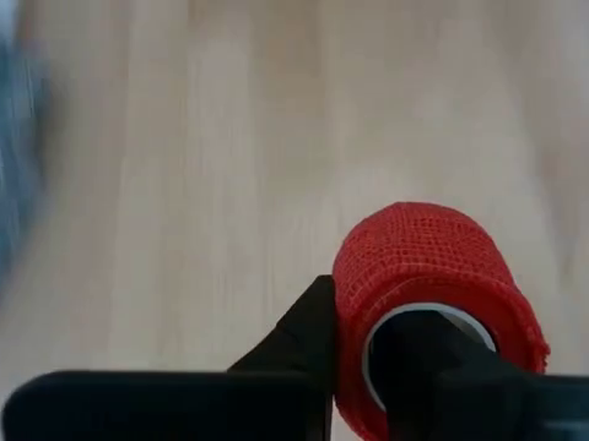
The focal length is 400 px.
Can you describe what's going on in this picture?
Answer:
A red roll with a woven, mesh-like texture and a pale inner core sits at the dark gripper's fingers, in the lower right of the view. Behind it is a light surface with a faint wood grain. Something blurry and blue shows at the left edge.
Is pixel (458, 321) nearer to the point the photo was taken from than pixel (579, 352)?
Answer:
yes
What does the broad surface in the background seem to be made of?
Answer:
Pale wood or wood-look laminate
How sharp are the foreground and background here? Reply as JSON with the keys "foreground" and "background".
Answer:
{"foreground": "fairly sharp", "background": "blurry"}
